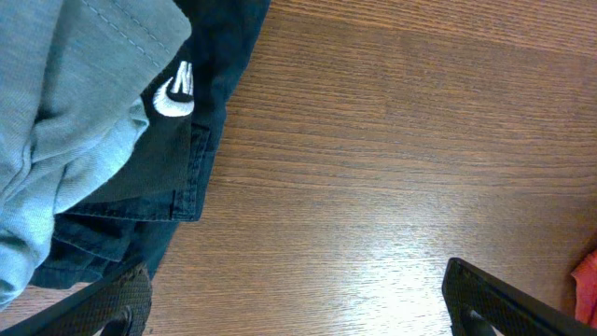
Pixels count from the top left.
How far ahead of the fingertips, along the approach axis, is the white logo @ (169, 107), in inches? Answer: The white logo @ (169, 107): 2.3in.
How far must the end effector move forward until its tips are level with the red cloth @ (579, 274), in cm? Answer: Something like 12.2cm.
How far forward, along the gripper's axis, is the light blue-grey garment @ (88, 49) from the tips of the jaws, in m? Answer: About 0.024m along the axis.
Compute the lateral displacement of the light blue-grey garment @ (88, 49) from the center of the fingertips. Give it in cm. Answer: Close to 6.1cm to the left.
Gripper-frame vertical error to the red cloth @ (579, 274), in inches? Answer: It's 4.9in down in the gripper's frame.
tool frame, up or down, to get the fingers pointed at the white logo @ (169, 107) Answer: You'd move up.
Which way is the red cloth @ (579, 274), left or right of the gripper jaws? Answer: Right for the red cloth @ (579, 274).
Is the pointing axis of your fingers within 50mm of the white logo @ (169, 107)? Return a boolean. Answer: False
